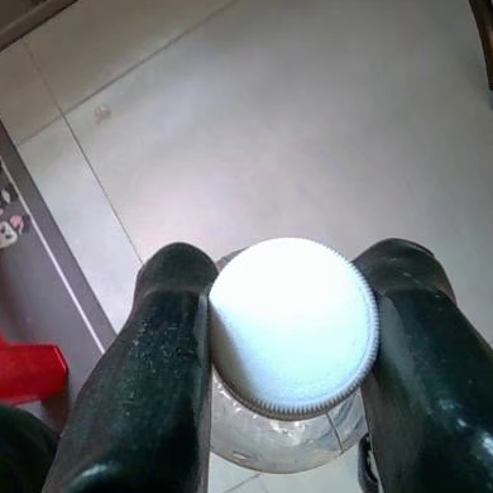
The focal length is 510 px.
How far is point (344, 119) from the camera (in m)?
0.692
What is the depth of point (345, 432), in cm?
11.0
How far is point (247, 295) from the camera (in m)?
0.081
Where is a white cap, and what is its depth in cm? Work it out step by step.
Position in the image: (292, 306)
Edges: (294, 239), (294, 419)
Apparent size = 419 - 239 = 180 px
Physical size: about 2.8 cm
Distance = focal length * physical size / apparent size = 510 * 2.8 / 180 = 7.9 cm
